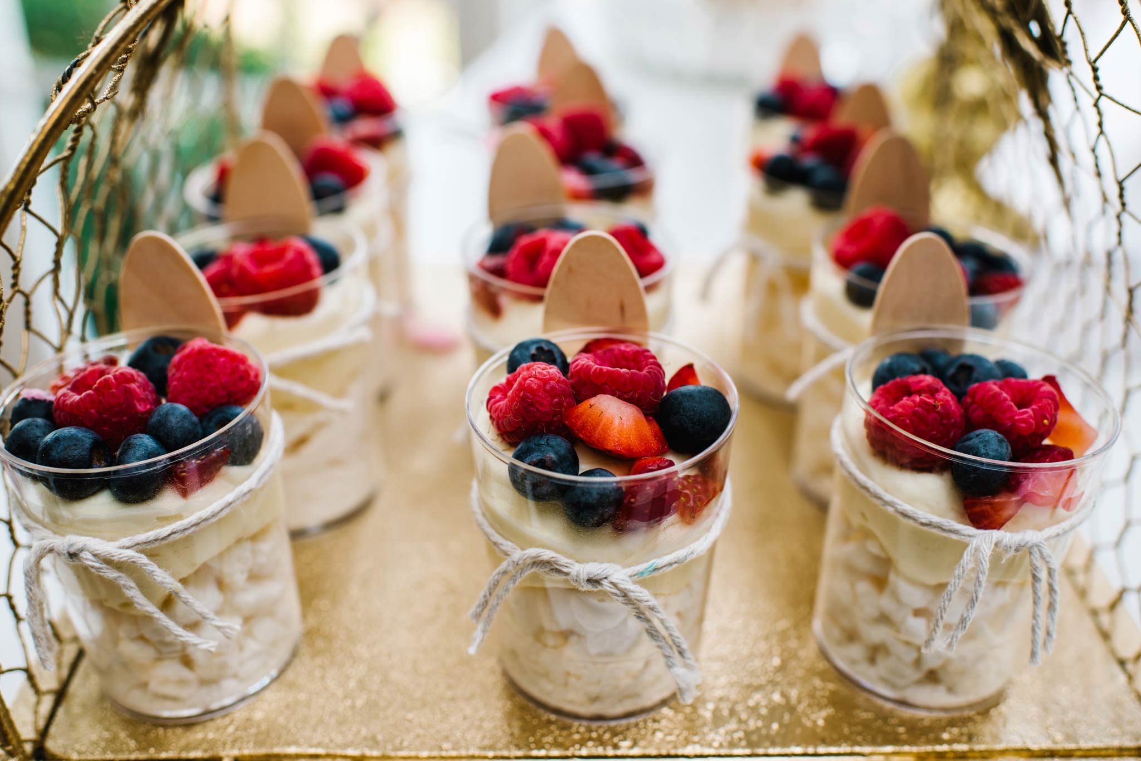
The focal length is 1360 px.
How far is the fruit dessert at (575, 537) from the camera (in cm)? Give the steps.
Opposite edges: (602, 327), (602, 718)
Actual size ≈ 8.6 cm
Apparent size = 718 - 327 = 391 px
Distance from the camera = focal length * actual size / apparent size = 1360 * 8.6 / 391 = 29.9 cm
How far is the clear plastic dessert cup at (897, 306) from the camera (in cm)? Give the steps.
Opposite edges: (961, 261), (794, 472)
Actual size ≈ 7.8 cm
Apparent size = sqrt((961 - 794)^2 + (472 - 261)^2) = 269 px
Distance from the camera = focal length * actual size / apparent size = 1360 * 7.8 / 269 = 39.4 cm
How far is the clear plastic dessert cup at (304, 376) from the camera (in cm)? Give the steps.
Opposite edges: (236, 222), (349, 515)
Actual size ≈ 8.9 cm
Apparent size = sqrt((349 - 236)^2 + (515 - 222)^2) = 314 px
Distance from the camera = focal length * actual size / apparent size = 1360 * 8.9 / 314 = 38.5 cm
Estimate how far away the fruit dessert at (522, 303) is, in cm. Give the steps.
Opposite edges: (468, 285), (671, 285)
Actual size ≈ 5.5 cm
Apparent size = 671 - 468 = 203 px
Distance from the camera = focal length * actual size / apparent size = 1360 * 5.5 / 203 = 36.8 cm
